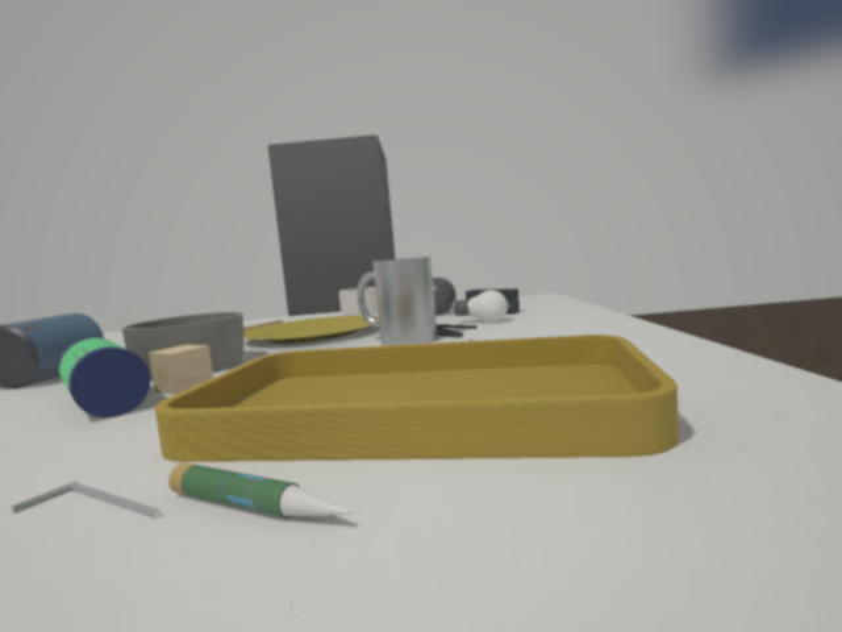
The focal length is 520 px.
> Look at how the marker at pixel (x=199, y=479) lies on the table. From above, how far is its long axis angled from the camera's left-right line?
about 29 deg
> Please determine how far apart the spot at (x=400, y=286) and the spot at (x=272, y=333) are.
about 0.287 m
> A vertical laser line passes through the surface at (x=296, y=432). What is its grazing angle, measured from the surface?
about 0 deg
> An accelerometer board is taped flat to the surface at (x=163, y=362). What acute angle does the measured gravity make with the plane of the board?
about 0 deg
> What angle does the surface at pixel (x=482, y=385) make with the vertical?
about 90 deg
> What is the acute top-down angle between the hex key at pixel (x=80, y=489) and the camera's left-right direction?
about 31 deg
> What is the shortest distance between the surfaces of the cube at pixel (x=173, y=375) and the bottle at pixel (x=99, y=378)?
about 0.013 m
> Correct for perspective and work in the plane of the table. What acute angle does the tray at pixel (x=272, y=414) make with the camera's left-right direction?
about 10 deg
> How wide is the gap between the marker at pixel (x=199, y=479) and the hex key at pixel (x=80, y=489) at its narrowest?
about 0.014 m
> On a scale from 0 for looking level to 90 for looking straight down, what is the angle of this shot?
about 7 deg
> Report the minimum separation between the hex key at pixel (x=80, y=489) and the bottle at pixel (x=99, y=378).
about 0.146 m
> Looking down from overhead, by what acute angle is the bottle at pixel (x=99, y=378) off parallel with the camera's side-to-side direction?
about 51 deg
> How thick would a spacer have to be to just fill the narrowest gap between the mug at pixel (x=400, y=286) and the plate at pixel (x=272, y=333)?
about 0.032 m
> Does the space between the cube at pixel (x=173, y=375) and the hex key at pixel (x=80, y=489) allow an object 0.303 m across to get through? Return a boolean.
false
